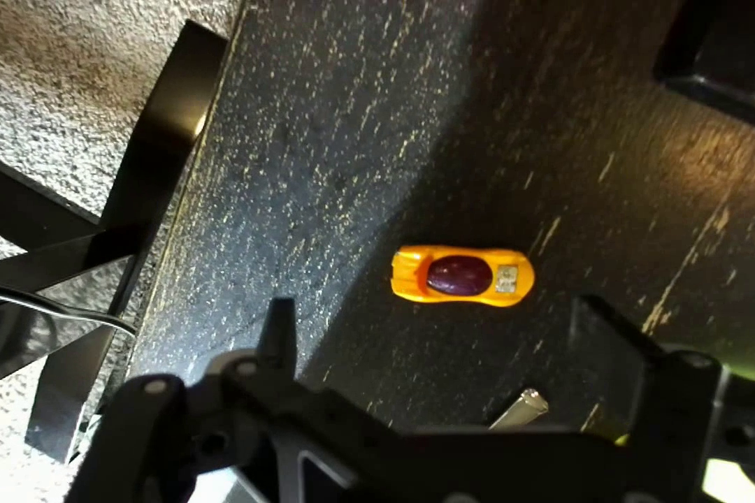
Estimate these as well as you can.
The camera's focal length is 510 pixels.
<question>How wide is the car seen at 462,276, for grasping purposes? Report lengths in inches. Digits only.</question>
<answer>1.1</answer>
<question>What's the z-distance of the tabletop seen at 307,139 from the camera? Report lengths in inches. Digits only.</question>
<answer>11.0</answer>
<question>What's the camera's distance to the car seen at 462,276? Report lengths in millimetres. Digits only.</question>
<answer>260</answer>
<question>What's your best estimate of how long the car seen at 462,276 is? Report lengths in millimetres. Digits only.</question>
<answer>74</answer>
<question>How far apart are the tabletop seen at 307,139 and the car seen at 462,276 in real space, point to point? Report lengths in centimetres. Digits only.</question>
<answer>11.1</answer>
